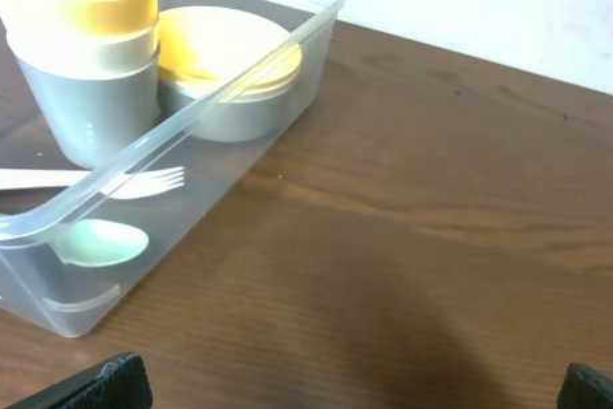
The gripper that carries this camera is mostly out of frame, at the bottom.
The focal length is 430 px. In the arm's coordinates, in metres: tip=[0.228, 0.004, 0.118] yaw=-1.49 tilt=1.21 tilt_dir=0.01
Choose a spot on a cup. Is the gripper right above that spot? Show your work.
Cup: at (96, 84)
Going straight down, the gripper lands: below the image
Offset right in the image ≈ -0.131 m
Offset up in the image ≈ 0.175 m
Image right, in the arm's axes = (cos(yaw), sin(yaw)) = (cos(-1.49), sin(-1.49)) = (0.081, -0.997)
Image up, in the arm's axes = (-sin(yaw), cos(yaw)) = (0.997, 0.081)
Move = offset right · image right + offset up · image up = -0.131 · (0.081, -0.997) + 0.175 · (0.997, 0.081) = (0.164, 0.145) m
Target = tip + move = (0.228, 0.004) + (0.164, 0.145) = (0.392, 0.149) m
Distance to move = √(0.164² + 0.145²) = 0.219 m
Lined up (within 0.02 m)? 0.219 ≥ 0.02, so no
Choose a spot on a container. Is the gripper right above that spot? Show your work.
Container: at (7, 259)
Going straight down, the gripper lands: below the image
Offset right in the image ≈ -0.120 m
Offset up in the image ≈ 0.062 m
Image right, in the arm's axes = (cos(yaw), sin(yaw)) = (cos(-1.49), sin(-1.49)) = (0.081, -0.997)
Image up, in the arm's axes = (-sin(yaw), cos(yaw)) = (0.997, 0.081)
Move = offset right · image right + offset up · image up = -0.120 · (0.081, -0.997) + 0.062 · (0.997, 0.081) = (0.052, 0.125) m
Target = tip + move = (0.228, 0.004) + (0.052, 0.125) = (0.280, 0.129) m
Distance to move = √(0.052² + 0.125²) = 0.135 m
Lined up (within 0.02 m)? 0.135 ≥ 0.02, so no
